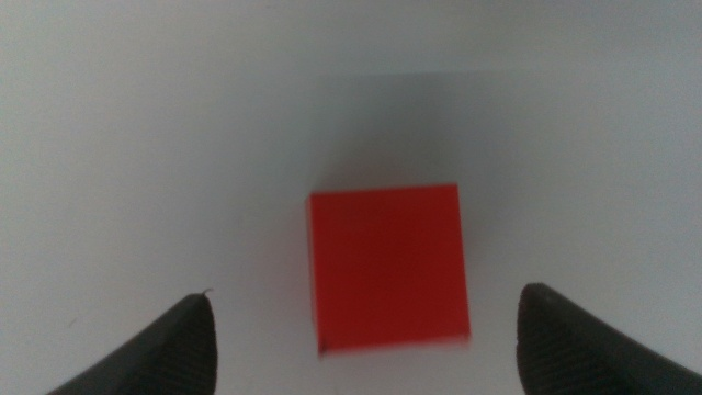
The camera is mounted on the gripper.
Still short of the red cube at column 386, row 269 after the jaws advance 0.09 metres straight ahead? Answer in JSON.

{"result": false}

